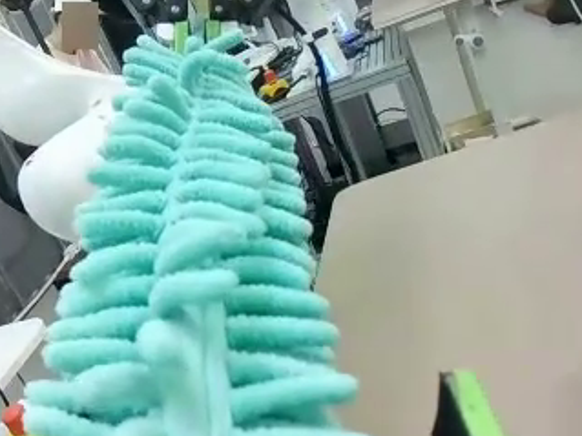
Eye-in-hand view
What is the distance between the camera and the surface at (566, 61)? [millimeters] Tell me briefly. From the lens, the surface at (566, 61) is about 3611 millimeters away.
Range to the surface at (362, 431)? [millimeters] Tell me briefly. Relative to the camera, the surface at (362, 431) sits at a depth of 484 millimeters.
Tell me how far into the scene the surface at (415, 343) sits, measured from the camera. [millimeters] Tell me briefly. The surface at (415, 343) appears at a camera distance of 554 millimeters.
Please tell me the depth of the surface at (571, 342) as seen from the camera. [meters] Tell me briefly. Measured from the camera, the surface at (571, 342) is 0.470 meters away.
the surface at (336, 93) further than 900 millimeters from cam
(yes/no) Yes.
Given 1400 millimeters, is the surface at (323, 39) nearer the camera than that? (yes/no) No.
